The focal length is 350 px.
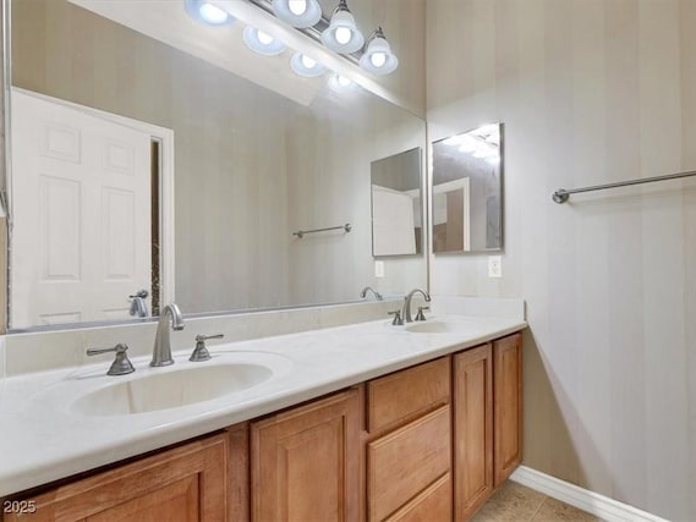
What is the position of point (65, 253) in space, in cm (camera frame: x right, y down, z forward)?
(-79, -2, 99)

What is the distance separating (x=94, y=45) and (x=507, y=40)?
5.79 ft

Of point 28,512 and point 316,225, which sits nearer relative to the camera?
point 28,512

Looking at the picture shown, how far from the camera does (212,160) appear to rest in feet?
4.21

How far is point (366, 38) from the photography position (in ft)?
6.03

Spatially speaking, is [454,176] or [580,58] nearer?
[580,58]

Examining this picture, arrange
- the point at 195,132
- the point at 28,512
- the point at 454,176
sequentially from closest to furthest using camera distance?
1. the point at 28,512
2. the point at 195,132
3. the point at 454,176

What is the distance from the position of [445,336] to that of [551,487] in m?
0.95

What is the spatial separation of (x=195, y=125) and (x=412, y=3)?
1616 mm

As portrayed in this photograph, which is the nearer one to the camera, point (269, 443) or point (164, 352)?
point (269, 443)

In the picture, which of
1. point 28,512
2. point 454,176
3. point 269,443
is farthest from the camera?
point 454,176

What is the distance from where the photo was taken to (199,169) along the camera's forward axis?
1.25m

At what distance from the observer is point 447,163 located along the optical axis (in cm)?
198

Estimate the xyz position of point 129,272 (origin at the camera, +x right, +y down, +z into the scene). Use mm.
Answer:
(-673, 34, 1090)

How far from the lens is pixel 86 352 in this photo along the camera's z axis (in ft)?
3.15

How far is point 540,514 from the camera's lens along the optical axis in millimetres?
1447

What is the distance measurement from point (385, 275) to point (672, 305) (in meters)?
1.20

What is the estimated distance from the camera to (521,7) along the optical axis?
168 centimetres

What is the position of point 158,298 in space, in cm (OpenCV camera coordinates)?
(-61, 12, 114)

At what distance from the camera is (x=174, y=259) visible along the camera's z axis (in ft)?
3.87

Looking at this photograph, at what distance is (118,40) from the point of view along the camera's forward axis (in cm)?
109

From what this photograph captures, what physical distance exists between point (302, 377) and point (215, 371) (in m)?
0.32

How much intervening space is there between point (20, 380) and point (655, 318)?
6.58 feet
